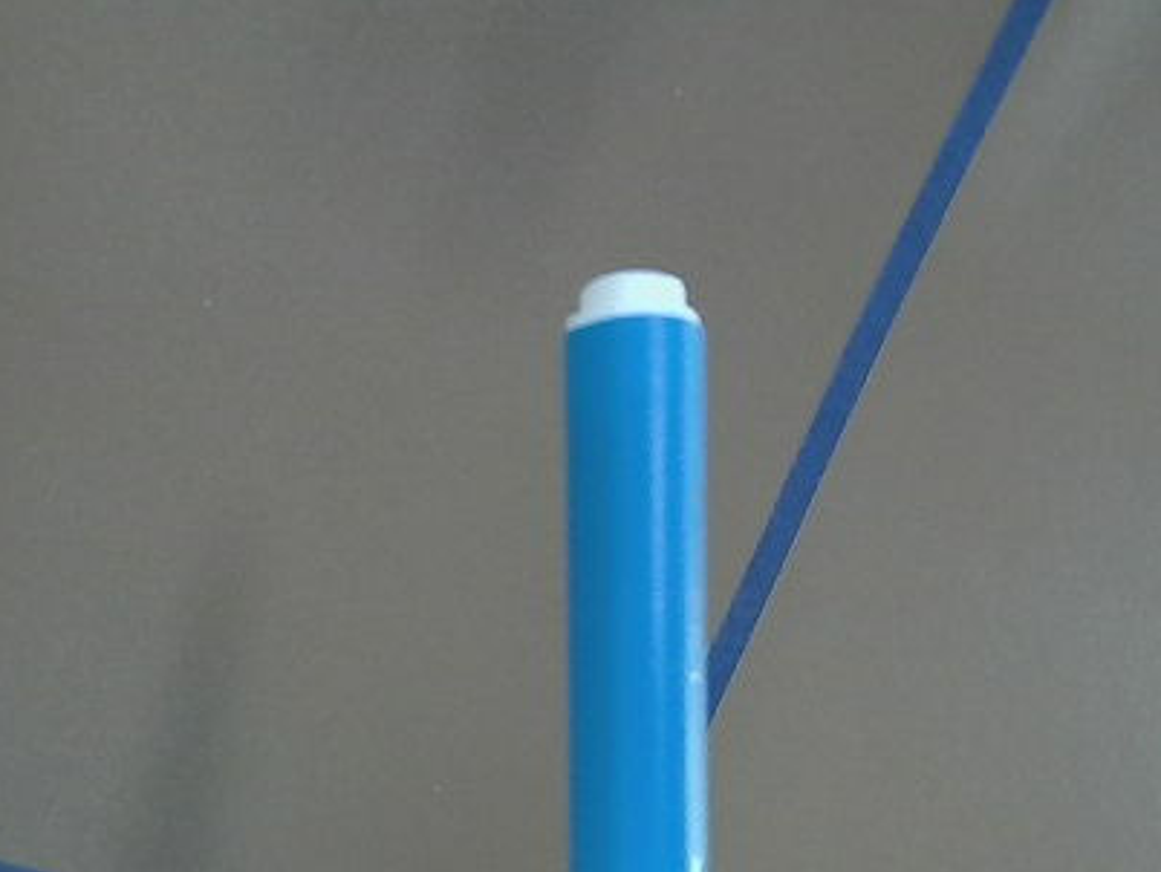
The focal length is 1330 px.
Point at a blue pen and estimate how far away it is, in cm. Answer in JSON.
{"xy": [633, 330], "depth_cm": 12.6}
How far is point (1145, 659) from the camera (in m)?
0.417
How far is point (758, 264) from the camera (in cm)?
34.7
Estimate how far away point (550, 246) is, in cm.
33.2
